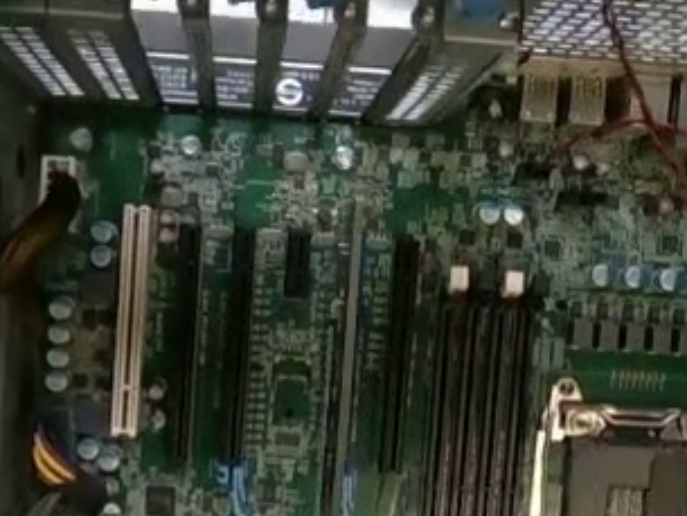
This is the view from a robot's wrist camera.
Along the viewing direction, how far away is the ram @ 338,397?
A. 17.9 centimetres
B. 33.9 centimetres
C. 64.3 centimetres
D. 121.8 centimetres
B

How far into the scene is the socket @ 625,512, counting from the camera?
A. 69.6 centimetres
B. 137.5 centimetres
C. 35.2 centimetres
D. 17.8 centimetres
C

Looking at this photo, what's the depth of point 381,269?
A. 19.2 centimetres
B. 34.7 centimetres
B

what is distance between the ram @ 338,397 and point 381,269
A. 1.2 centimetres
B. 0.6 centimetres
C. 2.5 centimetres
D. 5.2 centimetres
D

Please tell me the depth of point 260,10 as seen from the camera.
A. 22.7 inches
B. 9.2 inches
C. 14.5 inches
B

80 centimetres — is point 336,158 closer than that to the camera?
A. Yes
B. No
A

